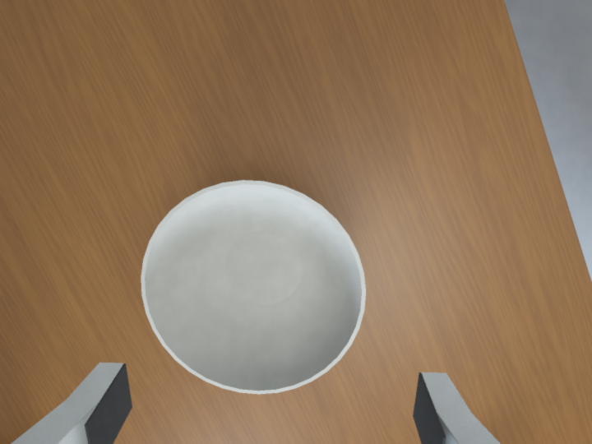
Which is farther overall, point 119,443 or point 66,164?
point 119,443

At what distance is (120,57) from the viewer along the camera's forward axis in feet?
1.110

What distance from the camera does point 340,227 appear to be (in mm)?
291

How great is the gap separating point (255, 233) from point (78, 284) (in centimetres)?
18.0

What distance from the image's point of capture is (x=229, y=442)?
0.411 m

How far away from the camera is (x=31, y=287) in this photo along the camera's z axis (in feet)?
1.281

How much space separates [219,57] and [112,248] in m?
0.197

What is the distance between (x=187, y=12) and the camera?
0.327m

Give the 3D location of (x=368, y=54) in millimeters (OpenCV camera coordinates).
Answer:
(58, -133, 323)

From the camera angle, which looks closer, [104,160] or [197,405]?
[104,160]

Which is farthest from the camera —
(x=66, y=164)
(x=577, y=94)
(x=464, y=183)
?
(x=577, y=94)

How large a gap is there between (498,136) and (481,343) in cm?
18.4

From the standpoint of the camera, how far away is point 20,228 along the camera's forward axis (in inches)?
14.88

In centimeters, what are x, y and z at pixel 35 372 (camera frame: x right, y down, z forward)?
(-26.3, 15.3, 41.1)

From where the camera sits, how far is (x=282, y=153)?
1.132 ft

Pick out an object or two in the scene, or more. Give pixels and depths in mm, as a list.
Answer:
- bowl (253, 287): 369 mm

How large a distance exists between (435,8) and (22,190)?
0.385m

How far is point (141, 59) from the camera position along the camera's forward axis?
1.107 feet
